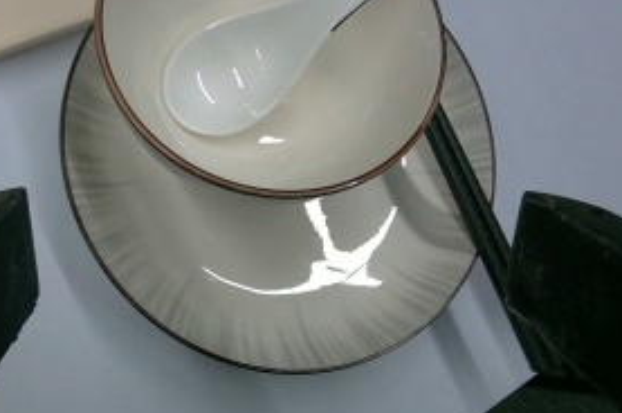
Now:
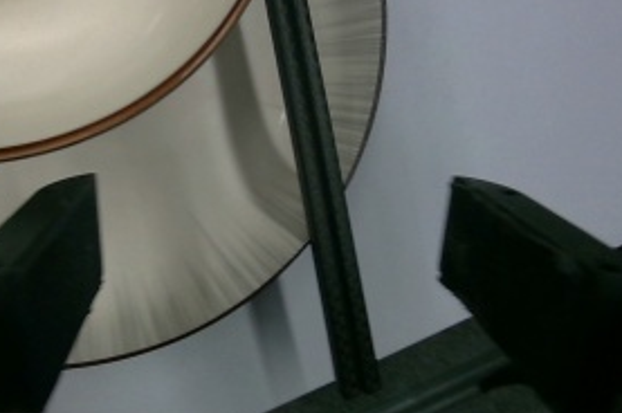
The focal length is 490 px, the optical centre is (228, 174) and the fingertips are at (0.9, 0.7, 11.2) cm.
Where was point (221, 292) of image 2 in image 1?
[426, 303]
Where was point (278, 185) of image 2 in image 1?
[438, 223]
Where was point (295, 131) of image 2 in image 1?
[449, 178]
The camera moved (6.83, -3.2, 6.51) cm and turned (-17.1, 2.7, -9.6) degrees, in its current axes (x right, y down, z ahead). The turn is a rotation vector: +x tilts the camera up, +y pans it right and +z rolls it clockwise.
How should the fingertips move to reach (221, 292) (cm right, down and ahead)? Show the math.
Same point in image 1: (426, 303)
Lens distortion: small
Corrected for the turn = (426, 303) rotated by (17.1, -2.7, 9.6) degrees = (381, 181)
Shift in x = 381 - 221 = 160 px
Pixels from centre = 381 - 228 = 153 px
Depth = (focal length * move right - pixels from centre * move ahead) / shift = (490 * 6.83 - 153 * 6.51) / 160 = (3346.7 - 996.03) / 160 = 2350.67 / 160 = 14.7 cm
Right of the camera = (x - centre x) * depth / focal length = (221 - 228) * 14.7 / 490 = -0.2 cm
Down from the camera = (y - centre y) * depth / focal length = (292 - 174) * 14.7 / 490 = 3.5 cm
From the fingertips = (right, down, depth) - fingertips = (-0.2, 3.5, 14.7) - (0.9, 0.7, 11.2) = (-1.1, 2.8, 3.5) cm
Between the fingers? no
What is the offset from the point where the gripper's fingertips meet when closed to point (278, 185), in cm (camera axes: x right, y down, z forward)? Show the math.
Same point in image 1: (438, 223)
Lens distortion: small
Corrected for the turn = (438, 223) rotated by (17.1, -2.7, 9.6) degrees = (413, 109)
Shift in x = 413 - 278 = 135 px
Pixels from centre = 413 - 228 = 185 px
Depth = (focal length * move right - pixels from centre * move ahead) / shift = (490 * 6.83 - 185 * 6.51) / 135 = (3346.7 - 1204.35) / 135 = 2142.35 / 135 = 15.9 cm
Right of the camera = (x - centre x) * depth / focal length = (278 - 228) * 15.9 / 490 = 1.6 cm
Down from the camera = (y - centre y) * depth / focal length = (185 - 174) * 15.9 / 490 = 0.4 cm
From the fingertips = (right, down, depth) - fingertips = (1.6, 0.4, 15.9) - (0.9, 0.7, 11.2) = (0.7, -0.3, 4.7) cm
Between the fingers? no
